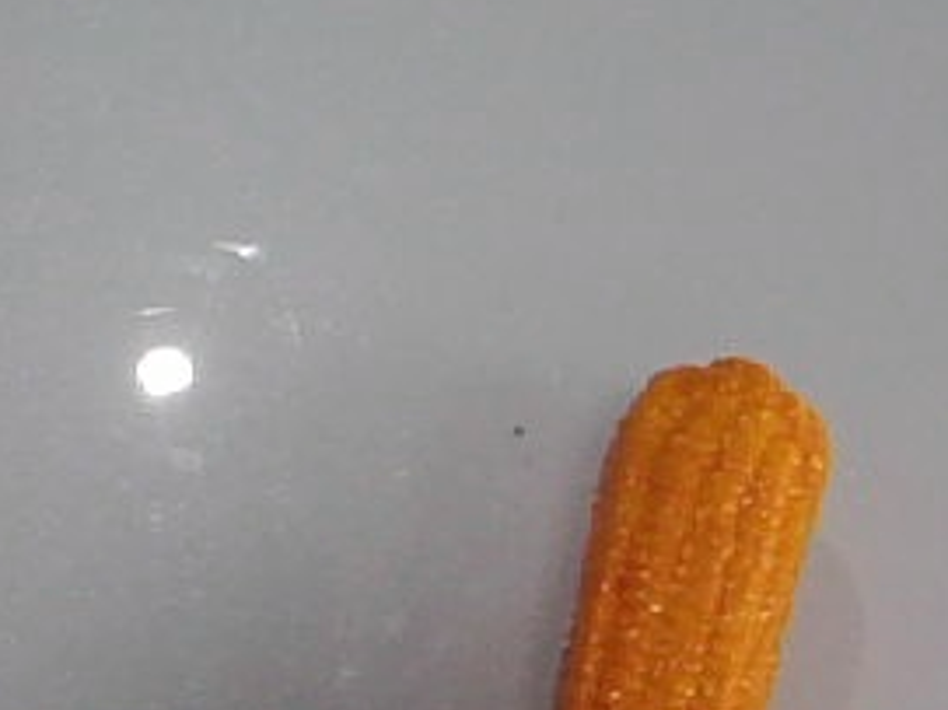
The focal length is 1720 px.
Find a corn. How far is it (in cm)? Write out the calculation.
Location: (722, 456)
Edges: (590, 548), (794, 600)
Size in the image = √((794 − 590)² + (600 − 548)²) = 211 px
Real size ≈ 4.2 cm
Depth = focal length × real size ÷ size in the image = 1720 × 4.2 ÷ 211 = 34.2 cm
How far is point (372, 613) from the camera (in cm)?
38.4
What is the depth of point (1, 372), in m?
0.417
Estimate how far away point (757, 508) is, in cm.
34.6
